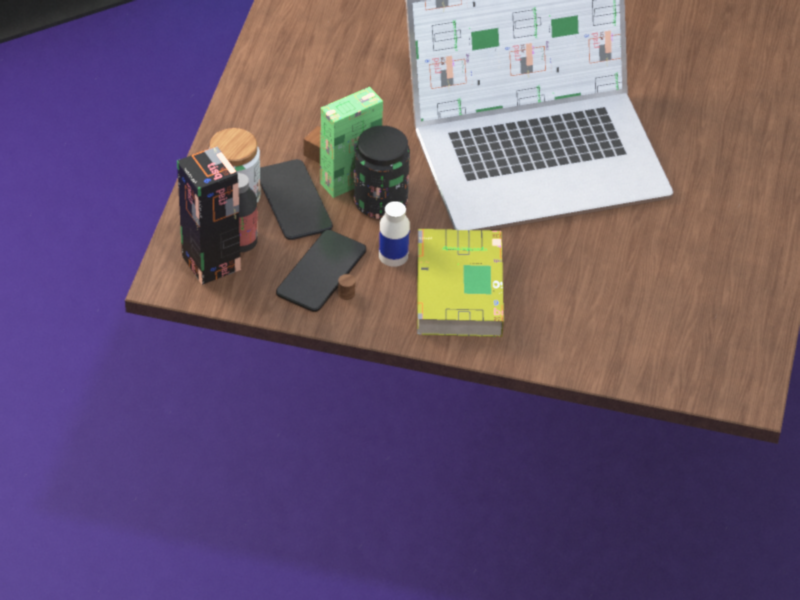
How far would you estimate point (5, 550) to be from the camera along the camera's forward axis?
424.8cm

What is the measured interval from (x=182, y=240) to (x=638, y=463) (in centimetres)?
107.3

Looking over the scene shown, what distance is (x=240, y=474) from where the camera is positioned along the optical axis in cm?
437.4

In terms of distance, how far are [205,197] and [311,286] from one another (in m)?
0.23

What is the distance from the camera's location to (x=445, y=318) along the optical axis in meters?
3.66

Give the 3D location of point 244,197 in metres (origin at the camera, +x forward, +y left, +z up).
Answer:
(3.720, 0.232, 0.153)

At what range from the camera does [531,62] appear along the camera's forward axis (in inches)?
156.37

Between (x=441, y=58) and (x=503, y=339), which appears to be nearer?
(x=503, y=339)

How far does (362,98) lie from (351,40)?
0.35 m

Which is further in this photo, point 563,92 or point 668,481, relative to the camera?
point 668,481

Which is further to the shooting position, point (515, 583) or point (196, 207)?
point (515, 583)

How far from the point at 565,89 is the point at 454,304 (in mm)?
508

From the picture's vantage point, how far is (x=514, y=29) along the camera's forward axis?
3.94 meters

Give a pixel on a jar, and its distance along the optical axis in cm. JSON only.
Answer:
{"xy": [381, 170], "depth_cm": 376.3}

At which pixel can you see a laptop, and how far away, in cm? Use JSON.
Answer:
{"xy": [528, 110], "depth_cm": 400.4}

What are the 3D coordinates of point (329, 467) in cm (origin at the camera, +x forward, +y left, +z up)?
(439.0, 12.4, -29.5)

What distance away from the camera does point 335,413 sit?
4.47 meters

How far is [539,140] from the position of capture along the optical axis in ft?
12.98

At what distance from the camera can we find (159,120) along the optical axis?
195.75 inches
